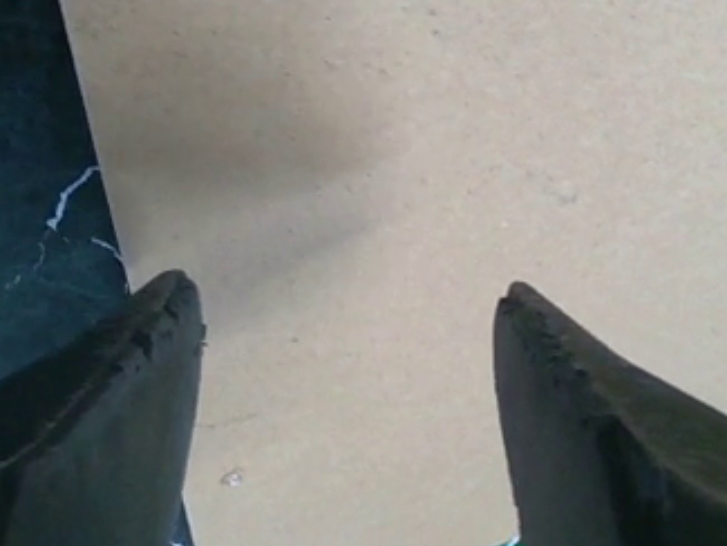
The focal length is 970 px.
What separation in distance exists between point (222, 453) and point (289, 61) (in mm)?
107

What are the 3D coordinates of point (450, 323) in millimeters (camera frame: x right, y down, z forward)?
(19, 11, 215)

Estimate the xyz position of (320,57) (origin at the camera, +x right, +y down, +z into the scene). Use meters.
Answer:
(-0.006, -0.032, 0.143)

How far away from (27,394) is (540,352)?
0.180 ft

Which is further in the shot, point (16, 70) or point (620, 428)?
point (16, 70)

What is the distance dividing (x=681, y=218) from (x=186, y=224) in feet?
0.39

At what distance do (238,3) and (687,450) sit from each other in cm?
8.3

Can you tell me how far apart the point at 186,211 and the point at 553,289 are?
9.9cm

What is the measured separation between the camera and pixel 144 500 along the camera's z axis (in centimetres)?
11.1

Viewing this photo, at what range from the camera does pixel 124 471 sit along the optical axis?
3.97 inches

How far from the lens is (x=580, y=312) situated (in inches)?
9.31

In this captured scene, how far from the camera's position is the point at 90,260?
15.8 centimetres

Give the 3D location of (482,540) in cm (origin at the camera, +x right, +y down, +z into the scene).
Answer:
(3.9, 8.8, 33.0)

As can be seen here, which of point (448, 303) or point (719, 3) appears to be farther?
point (448, 303)

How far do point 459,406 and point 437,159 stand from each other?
94 mm

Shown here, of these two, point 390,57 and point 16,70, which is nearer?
point 16,70

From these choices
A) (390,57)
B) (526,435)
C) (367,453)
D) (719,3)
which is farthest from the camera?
(367,453)

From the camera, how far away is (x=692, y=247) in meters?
0.23

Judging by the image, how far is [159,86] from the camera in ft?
0.44

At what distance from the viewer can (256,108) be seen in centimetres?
14.6

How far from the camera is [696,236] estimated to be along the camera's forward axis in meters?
0.23

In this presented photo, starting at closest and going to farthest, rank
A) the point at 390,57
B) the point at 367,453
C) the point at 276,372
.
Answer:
the point at 390,57, the point at 276,372, the point at 367,453

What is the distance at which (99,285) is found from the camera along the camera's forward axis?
16.3cm
